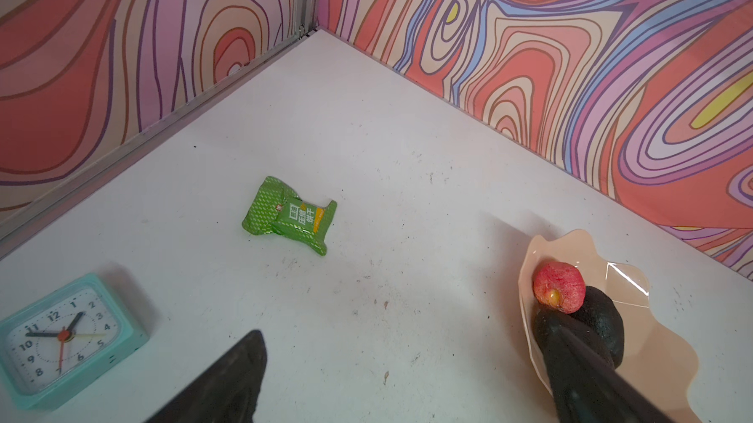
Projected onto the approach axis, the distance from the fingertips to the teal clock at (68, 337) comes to 2.8 inches.
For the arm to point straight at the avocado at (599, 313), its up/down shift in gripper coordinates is 7.8 inches down.
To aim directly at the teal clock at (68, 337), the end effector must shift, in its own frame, down.
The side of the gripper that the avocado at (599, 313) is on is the right.
